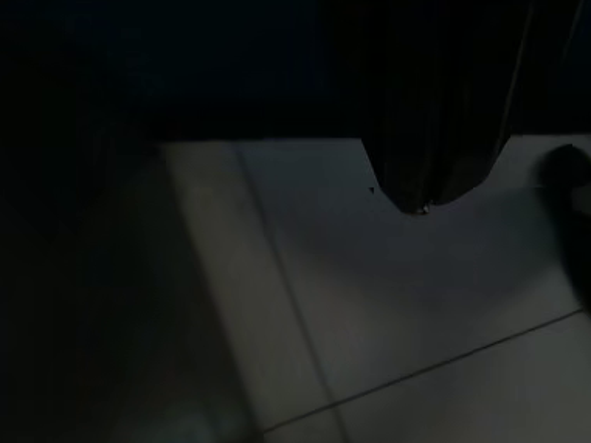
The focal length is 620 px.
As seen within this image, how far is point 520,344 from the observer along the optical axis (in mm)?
573

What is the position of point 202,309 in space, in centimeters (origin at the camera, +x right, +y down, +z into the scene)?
(-8.8, 8.6, 60.5)

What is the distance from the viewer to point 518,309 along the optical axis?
57.7cm

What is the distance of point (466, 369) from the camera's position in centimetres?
58.2

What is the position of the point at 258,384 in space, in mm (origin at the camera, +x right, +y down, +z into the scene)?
(-37, 165, 615)

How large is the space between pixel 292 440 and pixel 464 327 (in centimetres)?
20.6

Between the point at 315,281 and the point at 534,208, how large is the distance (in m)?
0.229

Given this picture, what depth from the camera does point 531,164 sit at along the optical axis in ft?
1.939

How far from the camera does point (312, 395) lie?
60.7 centimetres

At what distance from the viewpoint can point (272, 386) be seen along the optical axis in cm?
61.5

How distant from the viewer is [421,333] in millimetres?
594

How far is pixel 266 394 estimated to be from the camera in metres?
0.615

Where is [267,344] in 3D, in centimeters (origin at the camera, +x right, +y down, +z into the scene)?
(-2.7, 12.5, 62.0)

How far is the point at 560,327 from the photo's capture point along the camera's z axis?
22.30 inches

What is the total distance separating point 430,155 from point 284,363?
0.551 meters
